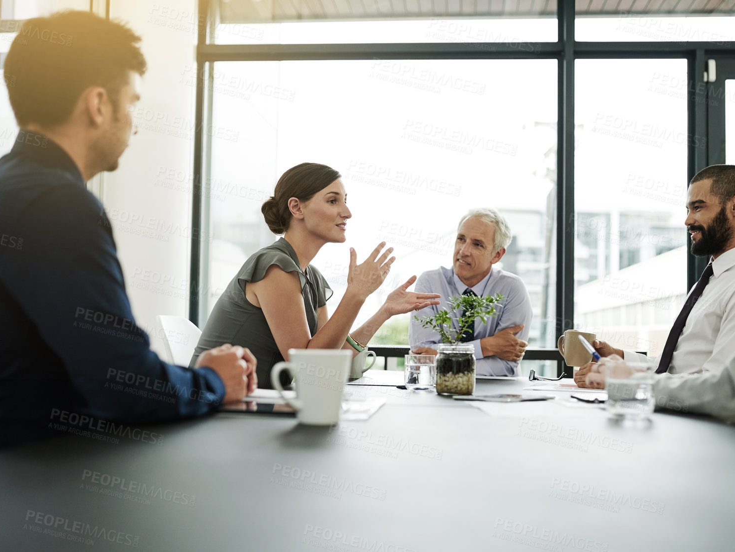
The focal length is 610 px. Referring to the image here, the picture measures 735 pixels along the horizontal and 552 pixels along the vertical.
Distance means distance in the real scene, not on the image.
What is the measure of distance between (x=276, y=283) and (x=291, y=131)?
2474mm

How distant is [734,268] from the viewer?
218 centimetres

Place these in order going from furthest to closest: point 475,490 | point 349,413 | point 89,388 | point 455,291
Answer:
1. point 455,291
2. point 349,413
3. point 89,388
4. point 475,490

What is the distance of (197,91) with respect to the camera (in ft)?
13.7

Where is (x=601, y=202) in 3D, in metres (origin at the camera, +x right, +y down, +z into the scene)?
(1.50, -0.47, 3.82)

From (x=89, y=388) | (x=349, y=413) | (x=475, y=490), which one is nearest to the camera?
(x=475, y=490)

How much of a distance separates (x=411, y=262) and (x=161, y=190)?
166 centimetres

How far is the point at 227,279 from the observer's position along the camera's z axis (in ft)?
13.9

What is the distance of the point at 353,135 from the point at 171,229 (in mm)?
1343

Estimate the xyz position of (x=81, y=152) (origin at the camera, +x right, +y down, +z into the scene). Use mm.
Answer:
(-528, -228, 1152)

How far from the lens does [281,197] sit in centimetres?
232

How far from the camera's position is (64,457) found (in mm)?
741

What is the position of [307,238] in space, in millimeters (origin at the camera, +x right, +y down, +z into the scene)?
(-229, -141, 2334)

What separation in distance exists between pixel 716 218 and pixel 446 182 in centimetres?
186

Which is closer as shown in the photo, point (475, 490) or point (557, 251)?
point (475, 490)

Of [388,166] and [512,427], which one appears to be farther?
[388,166]

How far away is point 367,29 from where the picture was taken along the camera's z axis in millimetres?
4028

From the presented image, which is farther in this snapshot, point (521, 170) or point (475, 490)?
point (521, 170)

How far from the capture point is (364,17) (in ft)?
13.3

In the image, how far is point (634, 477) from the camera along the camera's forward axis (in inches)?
27.0

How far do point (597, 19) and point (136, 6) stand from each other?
2.92 m

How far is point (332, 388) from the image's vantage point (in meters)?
0.98

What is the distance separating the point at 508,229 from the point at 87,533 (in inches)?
116
